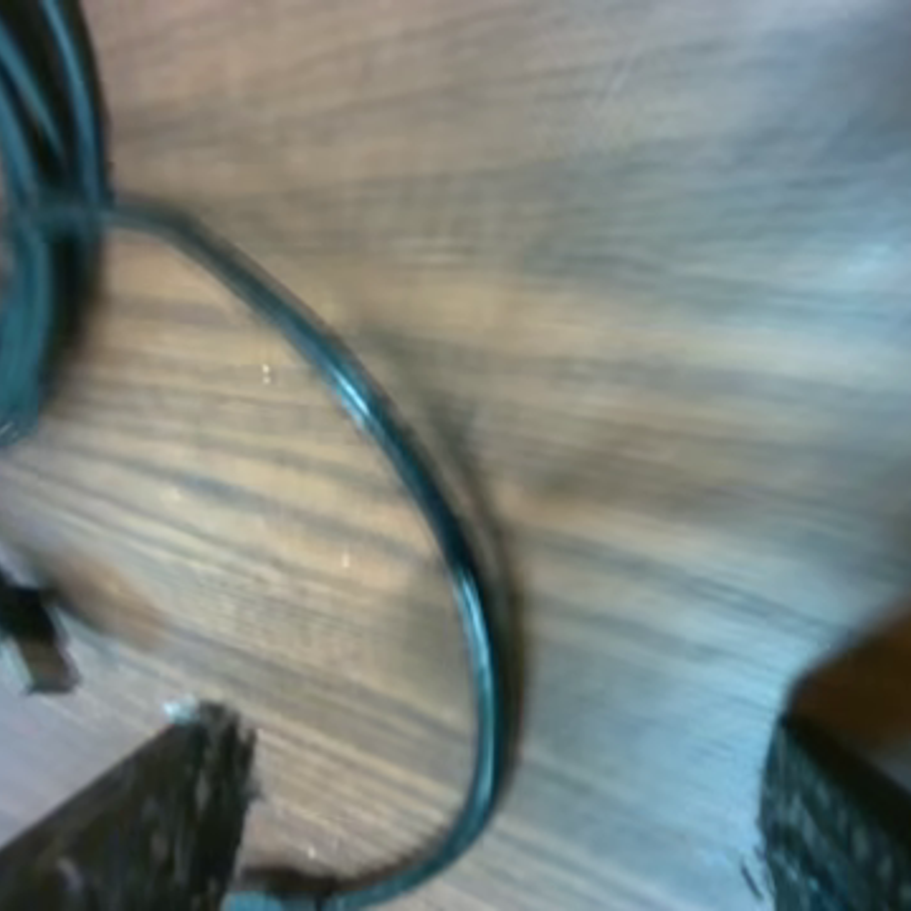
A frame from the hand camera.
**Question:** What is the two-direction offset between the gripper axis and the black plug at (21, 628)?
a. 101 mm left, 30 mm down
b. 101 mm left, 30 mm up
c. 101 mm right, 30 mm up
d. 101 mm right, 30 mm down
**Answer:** a.

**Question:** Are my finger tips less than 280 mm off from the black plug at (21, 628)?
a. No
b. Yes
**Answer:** b.

